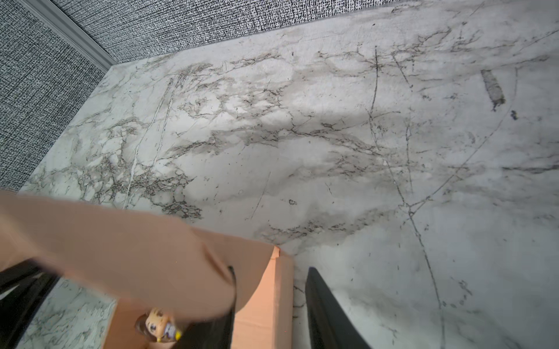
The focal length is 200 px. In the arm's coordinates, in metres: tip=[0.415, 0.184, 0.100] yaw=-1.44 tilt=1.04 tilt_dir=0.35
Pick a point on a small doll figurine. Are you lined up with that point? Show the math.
Small doll figurine: at (154, 324)
Spot straight below the gripper: (310, 287)
Offset right in the picture ≈ -0.147 m
Offset up in the picture ≈ -0.028 m
Picture right, in the arm's axes = (cos(yaw), sin(yaw)) = (cos(-1.44), sin(-1.44)) = (0.130, -0.991)
Picture up, in the arm's axes = (-sin(yaw), cos(yaw)) = (0.991, 0.130)
Move = offset right · picture right + offset up · picture up = -0.147 · (0.130, -0.991) + (-0.028) · (0.991, 0.130) = (-0.047, 0.142) m
Goal = tip + move = (0.415, 0.184) + (-0.047, 0.142) = (0.368, 0.326) m
Distance to move = √((-0.047)² + 0.142²) = 0.150 m
Lined up (within 0.02 m)? 0.150 ≥ 0.02, so no
